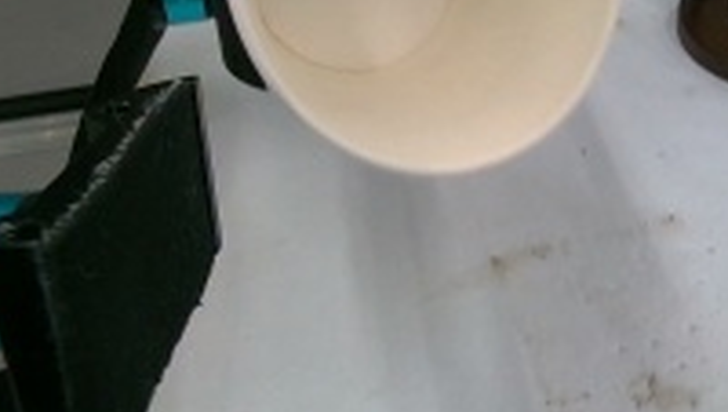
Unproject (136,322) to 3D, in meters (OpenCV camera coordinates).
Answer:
(-0.024, 0.012, 0.088)

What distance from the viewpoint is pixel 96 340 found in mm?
79

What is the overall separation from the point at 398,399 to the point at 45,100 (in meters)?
1.619

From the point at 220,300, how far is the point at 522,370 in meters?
0.114

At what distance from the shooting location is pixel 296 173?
0.344 m

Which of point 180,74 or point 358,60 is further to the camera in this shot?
point 180,74

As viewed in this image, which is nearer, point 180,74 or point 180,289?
point 180,289

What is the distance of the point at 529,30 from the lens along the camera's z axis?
0.521ft

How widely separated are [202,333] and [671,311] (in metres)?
0.164

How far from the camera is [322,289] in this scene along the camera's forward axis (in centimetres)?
29.6

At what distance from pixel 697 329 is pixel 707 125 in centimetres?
10.8

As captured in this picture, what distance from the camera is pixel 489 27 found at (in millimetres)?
173

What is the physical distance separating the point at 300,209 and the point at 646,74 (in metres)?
0.171

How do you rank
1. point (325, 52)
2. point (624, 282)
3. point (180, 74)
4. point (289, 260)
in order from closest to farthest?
1. point (325, 52)
2. point (624, 282)
3. point (289, 260)
4. point (180, 74)

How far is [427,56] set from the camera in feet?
0.607

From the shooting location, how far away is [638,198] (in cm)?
30.1

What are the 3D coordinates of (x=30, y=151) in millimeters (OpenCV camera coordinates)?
(-653, -111, 1633)

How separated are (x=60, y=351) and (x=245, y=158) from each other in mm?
287

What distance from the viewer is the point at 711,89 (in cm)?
34.0

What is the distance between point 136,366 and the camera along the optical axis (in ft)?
0.291

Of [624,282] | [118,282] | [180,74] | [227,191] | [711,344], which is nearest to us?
[118,282]

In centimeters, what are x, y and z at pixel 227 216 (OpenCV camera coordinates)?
(-5.5, 0.4, 33.1)

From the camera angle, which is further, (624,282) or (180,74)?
(180,74)
